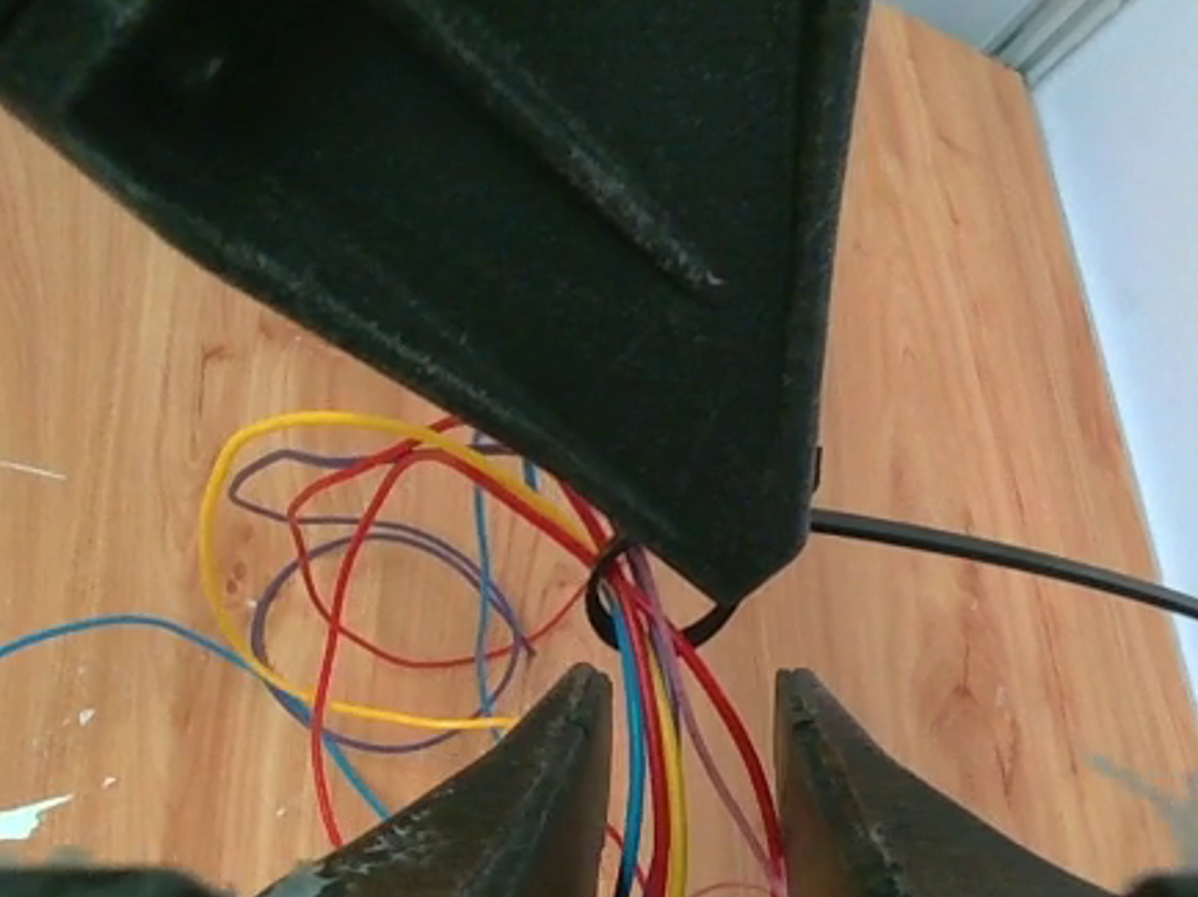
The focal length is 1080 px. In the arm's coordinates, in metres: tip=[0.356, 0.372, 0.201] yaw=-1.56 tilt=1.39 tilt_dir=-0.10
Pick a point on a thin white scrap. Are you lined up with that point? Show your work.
Thin white scrap: at (9, 826)
Spot straight below the gripper: (312, 894)
Error right in the picture ≈ -0.073 m
Error up in the picture ≈ 0.008 m
Picture right, in the arm's axes = (cos(yaw), sin(yaw)) = (cos(-1.56), sin(-1.56)) = (0.011, -1.000)
Picture up, in the arm's axes = (-sin(yaw), cos(yaw)) = (1.000, 0.011)
Move = error right · picture right + error up · picture up = -0.073 · (0.011, -1.000) + 0.008 · (1.000, 0.011) = (0.007, 0.073) m
Target = tip + move = (0.356, 0.372) + (0.007, 0.073) = (0.363, 0.445) m
Distance to move = √(0.007² + 0.073²) = 0.073 m
Lined up (within 0.02 m)? 0.073 ≥ 0.02, so no
